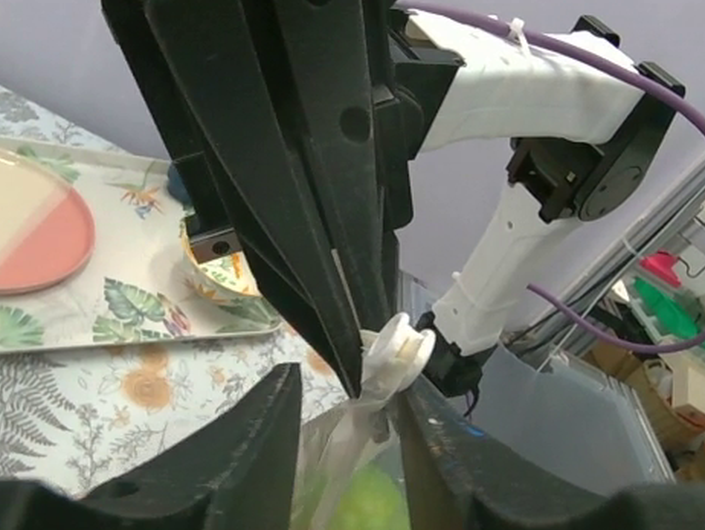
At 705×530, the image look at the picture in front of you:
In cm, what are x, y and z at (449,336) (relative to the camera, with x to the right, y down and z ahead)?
(10.0, 7.5, 61.6)

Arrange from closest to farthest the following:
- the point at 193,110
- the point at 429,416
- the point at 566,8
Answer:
the point at 429,416 → the point at 193,110 → the point at 566,8

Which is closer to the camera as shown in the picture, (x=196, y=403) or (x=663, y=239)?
(x=196, y=403)

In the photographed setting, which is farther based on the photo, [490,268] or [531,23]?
[531,23]

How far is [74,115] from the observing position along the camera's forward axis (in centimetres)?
84.2

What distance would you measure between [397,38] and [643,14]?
0.57 meters

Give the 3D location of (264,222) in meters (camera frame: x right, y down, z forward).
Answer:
(-0.022, -0.011, 0.154)

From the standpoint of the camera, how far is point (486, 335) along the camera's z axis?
1.989 ft

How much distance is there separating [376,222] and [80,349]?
46.8 centimetres

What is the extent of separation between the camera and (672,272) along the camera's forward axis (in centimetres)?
161.7

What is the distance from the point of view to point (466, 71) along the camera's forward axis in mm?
309

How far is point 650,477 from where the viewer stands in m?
0.91

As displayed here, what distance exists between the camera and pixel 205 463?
81 mm

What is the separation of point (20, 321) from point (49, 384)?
0.219 ft

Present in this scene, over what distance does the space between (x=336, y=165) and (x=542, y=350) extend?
0.93 meters

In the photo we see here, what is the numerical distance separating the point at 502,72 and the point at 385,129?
171mm

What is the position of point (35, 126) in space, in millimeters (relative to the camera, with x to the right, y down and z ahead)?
(-397, -173, 757)

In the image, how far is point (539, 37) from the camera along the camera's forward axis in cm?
36.5

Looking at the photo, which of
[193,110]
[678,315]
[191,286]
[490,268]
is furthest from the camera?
[678,315]

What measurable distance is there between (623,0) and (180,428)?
68.9 cm

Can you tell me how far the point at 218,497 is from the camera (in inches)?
2.59

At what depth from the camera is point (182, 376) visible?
0.58 metres
